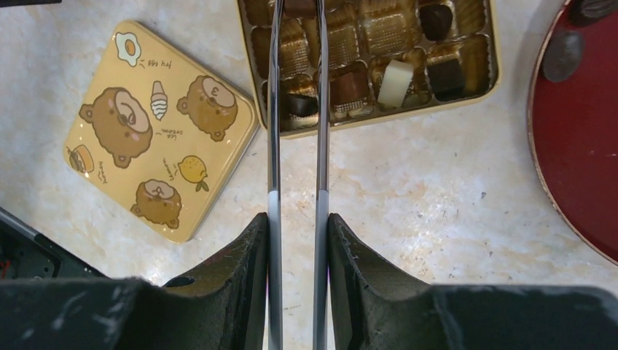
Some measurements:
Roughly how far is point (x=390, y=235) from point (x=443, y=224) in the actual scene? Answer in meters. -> 0.050 meters
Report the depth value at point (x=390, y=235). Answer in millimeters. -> 308 millimeters
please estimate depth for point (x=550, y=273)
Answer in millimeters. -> 283 millimeters
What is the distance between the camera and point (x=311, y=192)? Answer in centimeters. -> 31.8 centimeters
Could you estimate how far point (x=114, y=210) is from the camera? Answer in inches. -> 14.6 inches
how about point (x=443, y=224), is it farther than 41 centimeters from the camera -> No
